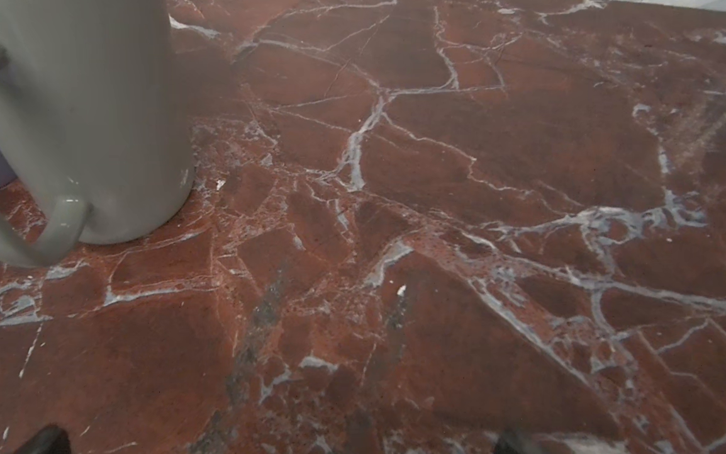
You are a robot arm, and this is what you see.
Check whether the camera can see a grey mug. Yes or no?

yes

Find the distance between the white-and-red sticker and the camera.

not in frame

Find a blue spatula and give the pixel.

blue spatula not visible

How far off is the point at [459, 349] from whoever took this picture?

19 cm

